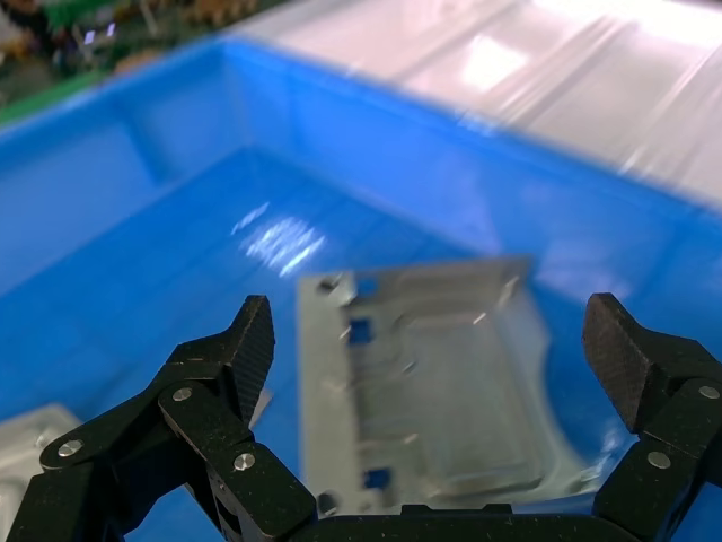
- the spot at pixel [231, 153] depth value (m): 0.376
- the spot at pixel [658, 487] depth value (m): 0.074
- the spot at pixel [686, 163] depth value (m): 0.321
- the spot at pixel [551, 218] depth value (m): 0.242
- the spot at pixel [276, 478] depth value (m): 0.083
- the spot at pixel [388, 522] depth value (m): 0.072
